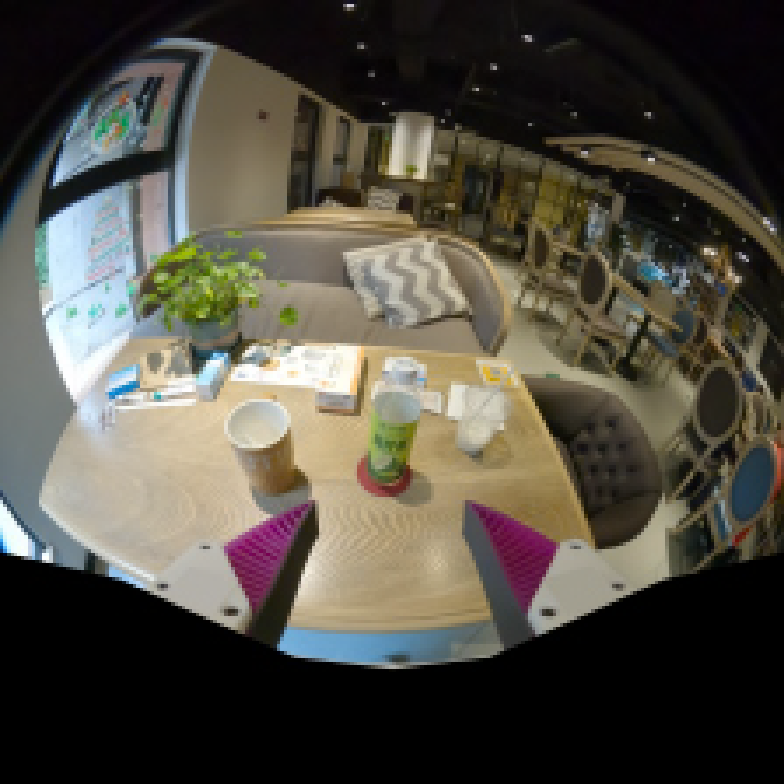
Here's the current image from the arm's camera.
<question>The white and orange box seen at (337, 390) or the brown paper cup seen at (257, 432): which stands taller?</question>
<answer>Of the white and orange box seen at (337, 390) and the brown paper cup seen at (257, 432), the brown paper cup is taller.</answer>
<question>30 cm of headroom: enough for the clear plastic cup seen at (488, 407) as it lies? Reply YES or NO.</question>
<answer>YES</answer>
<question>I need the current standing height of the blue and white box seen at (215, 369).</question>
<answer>As it sits, the blue and white box seen at (215, 369) is 4.0 cm tall.</answer>
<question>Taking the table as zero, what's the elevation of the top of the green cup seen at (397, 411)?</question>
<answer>The top of the green cup seen at (397, 411) is 18.7 cm above the table.</answer>
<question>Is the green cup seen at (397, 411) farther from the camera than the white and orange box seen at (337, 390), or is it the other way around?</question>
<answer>Given the green cup seen at (397, 411) and the white and orange box seen at (337, 390), the farther one from the lens is the white and orange box.</answer>
